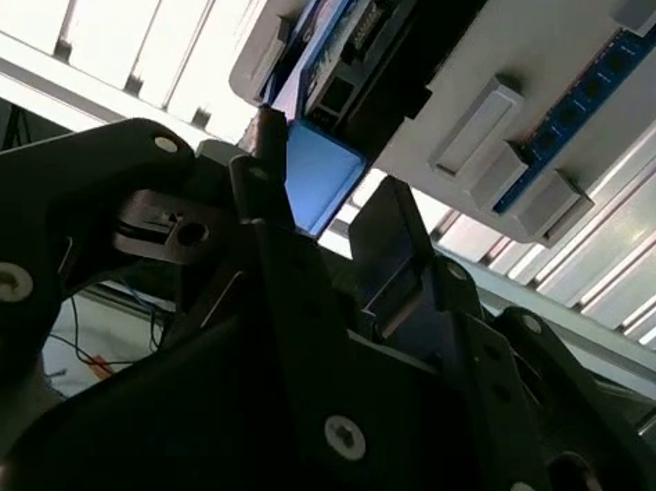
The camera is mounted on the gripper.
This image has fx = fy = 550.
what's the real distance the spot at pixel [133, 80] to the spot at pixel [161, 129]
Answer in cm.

20.1 cm

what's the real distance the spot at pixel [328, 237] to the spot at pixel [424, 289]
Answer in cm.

23.2 cm

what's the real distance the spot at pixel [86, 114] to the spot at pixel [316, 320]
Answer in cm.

26.3 cm

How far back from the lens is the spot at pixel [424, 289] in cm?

11.5 cm

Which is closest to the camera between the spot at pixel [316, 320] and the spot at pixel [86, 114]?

the spot at pixel [316, 320]

